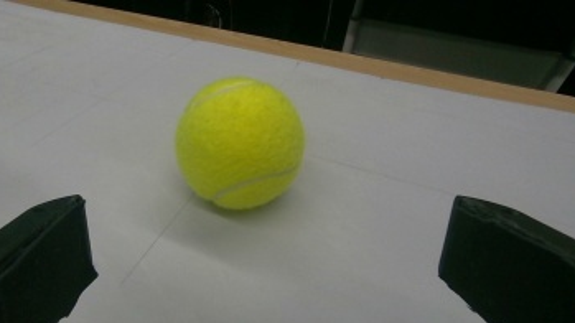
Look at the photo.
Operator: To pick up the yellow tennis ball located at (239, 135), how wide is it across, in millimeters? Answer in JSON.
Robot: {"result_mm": 61}
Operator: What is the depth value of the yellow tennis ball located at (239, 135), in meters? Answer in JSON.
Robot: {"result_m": 0.157}
